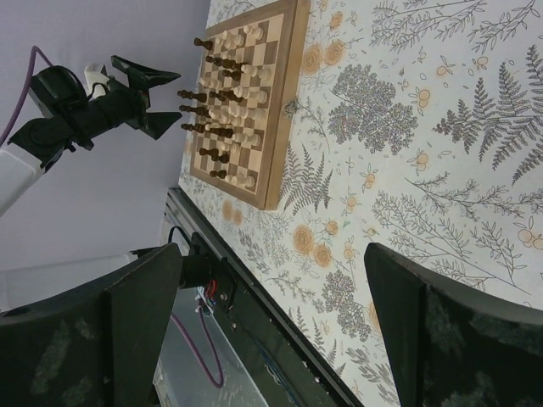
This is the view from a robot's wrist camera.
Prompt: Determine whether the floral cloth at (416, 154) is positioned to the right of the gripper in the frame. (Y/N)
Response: Y

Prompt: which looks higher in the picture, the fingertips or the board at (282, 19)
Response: In the picture, the board at (282, 19) appears higher than the fingertips.

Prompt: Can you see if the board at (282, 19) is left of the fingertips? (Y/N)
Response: N

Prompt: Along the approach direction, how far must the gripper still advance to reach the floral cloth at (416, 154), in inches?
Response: 6 in.

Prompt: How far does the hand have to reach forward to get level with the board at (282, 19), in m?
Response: I'd say 0.40 m.

